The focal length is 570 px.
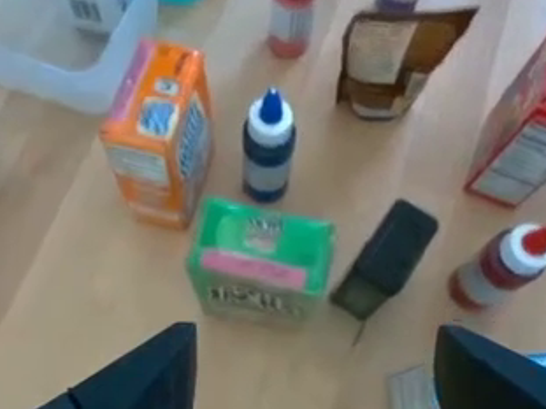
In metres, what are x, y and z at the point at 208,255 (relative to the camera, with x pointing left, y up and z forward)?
(0.033, -0.026, 0.286)

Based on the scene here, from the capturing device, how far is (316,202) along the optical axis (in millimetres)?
435

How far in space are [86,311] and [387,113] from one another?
0.273m

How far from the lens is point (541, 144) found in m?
0.362

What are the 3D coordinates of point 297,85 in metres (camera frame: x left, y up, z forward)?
(-0.020, 0.097, 0.477)

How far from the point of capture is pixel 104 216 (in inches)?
16.60

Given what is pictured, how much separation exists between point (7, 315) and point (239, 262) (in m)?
0.204

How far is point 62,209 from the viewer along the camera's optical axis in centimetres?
42.2

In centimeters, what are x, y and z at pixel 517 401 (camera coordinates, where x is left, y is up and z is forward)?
(-3.3, -2.7, 7.6)

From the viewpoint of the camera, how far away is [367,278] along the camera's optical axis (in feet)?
1.079

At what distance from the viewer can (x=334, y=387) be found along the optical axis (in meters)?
0.381

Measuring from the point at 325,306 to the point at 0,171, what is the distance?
0.266 metres

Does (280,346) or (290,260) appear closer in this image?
(290,260)

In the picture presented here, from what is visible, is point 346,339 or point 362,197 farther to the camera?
point 362,197

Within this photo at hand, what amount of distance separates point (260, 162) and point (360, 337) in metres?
0.141

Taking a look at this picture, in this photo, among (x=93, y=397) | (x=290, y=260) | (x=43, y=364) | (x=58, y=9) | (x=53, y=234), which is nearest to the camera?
(x=93, y=397)

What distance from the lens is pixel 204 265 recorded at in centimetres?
28.6

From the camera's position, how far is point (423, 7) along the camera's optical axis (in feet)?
1.693

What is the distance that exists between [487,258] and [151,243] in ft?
0.756

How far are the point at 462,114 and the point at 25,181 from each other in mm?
350

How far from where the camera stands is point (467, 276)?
37.9 cm

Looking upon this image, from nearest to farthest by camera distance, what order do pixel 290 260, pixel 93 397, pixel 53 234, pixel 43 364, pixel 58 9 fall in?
pixel 93 397
pixel 290 260
pixel 43 364
pixel 53 234
pixel 58 9
